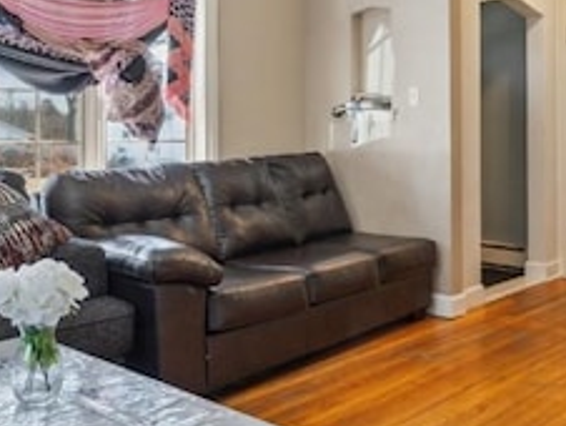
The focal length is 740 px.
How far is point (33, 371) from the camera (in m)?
1.79
